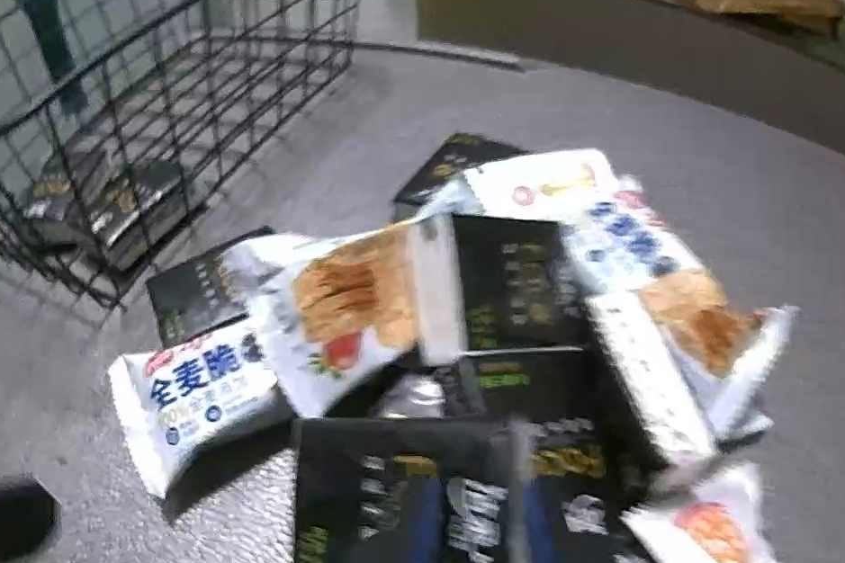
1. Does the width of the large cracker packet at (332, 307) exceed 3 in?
Nope.
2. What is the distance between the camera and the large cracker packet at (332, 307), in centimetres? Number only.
16.1
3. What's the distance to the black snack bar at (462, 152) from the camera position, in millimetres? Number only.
255
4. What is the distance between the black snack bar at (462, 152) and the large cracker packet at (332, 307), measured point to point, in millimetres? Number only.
130
